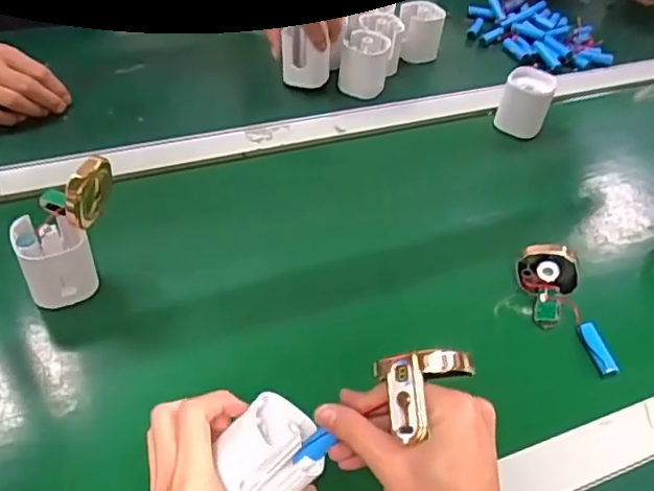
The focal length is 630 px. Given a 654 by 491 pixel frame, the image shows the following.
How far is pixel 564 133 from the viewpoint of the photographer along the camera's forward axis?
79.7 cm

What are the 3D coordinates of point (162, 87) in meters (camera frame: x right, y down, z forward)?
(-0.206, -0.198, 0.792)

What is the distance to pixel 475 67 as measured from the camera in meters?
0.96

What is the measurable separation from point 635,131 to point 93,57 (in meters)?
0.77

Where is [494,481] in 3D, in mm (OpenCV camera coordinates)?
(90, 127, 339)

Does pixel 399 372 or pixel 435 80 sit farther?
pixel 435 80

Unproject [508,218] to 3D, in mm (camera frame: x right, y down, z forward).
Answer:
(237, -35, 826)

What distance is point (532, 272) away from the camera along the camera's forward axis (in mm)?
590

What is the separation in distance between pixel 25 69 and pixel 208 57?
26.8cm

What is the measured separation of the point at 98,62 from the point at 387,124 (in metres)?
0.36

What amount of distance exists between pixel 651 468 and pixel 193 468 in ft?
1.15

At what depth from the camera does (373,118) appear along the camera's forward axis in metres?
0.77

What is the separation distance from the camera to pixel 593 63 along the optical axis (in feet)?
3.11

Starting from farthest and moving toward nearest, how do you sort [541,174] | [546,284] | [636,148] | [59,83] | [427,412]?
[636,148]
[541,174]
[59,83]
[546,284]
[427,412]

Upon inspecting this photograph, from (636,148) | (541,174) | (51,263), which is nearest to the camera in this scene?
(51,263)

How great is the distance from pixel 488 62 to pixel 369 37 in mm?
265

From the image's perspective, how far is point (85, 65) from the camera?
0.77 m

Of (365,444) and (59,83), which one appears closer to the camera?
(365,444)

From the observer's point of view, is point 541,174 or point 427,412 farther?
point 541,174

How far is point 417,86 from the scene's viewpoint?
36.67 inches

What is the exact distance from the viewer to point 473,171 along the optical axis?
82.6cm

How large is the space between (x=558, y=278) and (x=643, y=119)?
0.50 m

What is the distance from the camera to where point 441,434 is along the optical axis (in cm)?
33.7
